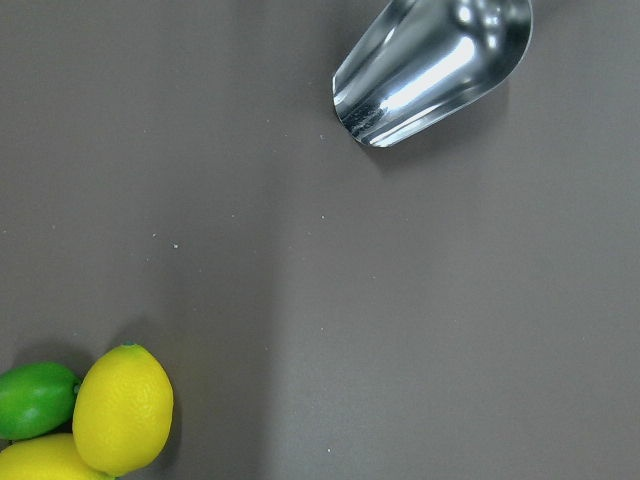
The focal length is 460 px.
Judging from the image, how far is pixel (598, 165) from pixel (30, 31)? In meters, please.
0.463 m
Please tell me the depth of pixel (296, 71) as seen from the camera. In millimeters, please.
364 mm
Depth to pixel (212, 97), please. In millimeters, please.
367 mm
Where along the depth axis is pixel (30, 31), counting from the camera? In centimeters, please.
37.4 cm
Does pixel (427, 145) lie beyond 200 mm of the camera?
yes
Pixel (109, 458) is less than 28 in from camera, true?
yes
